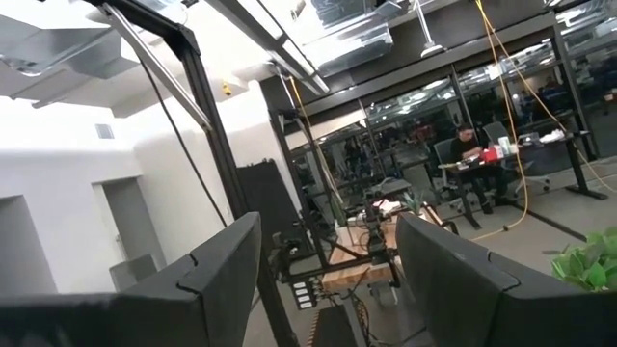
foreground pick, the point at (x=356, y=103) vs the point at (x=45, y=45): the point at (x=45, y=45)
the point at (x=447, y=210)–the point at (x=362, y=274) distance: 3.66 m
the point at (x=503, y=182) z-depth: 4.38 m
shallower of the point at (x=362, y=274) and the point at (x=449, y=212): the point at (x=362, y=274)
distance between the point at (x=45, y=45) and the point at (x=503, y=182): 5.09 m
the point at (x=447, y=210) depth estimate: 4.85 m
depth of the point at (x=540, y=93): 4.38 m
